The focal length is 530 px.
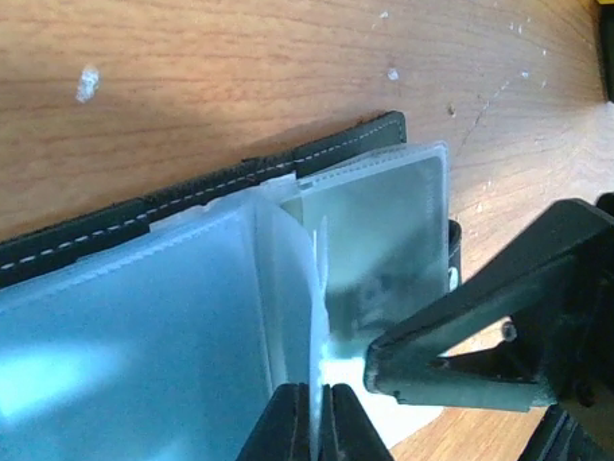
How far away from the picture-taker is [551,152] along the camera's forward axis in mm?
328

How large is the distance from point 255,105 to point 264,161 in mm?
13

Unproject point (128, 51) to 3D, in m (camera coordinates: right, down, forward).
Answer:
(-0.032, -0.032, 0.093)

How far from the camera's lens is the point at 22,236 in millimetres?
83

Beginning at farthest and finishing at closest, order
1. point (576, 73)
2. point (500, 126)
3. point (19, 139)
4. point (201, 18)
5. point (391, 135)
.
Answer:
point (576, 73) > point (500, 126) > point (391, 135) > point (201, 18) > point (19, 139)

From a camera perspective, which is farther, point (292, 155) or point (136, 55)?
point (292, 155)

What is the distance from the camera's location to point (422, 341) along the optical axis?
0.425 feet

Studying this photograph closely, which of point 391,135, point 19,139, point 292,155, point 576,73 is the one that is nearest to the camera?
point 19,139

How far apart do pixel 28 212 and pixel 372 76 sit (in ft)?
0.349

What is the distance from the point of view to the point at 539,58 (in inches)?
11.14

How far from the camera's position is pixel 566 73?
0.332 metres

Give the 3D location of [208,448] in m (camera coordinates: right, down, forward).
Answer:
(-0.021, 0.046, 0.111)

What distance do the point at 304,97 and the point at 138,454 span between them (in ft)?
0.292

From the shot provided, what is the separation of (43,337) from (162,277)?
22 mm

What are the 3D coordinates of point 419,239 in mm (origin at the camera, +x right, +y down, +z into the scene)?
(31, 2, 147)

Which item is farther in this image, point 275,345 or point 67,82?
point 275,345

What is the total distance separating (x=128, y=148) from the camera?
0.096m

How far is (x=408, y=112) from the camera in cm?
17.7

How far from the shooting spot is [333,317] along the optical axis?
0.134 metres

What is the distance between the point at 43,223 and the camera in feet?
0.281

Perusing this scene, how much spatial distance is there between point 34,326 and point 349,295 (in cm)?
7.6

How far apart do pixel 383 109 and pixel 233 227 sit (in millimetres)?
78

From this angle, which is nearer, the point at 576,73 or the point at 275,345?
the point at 275,345
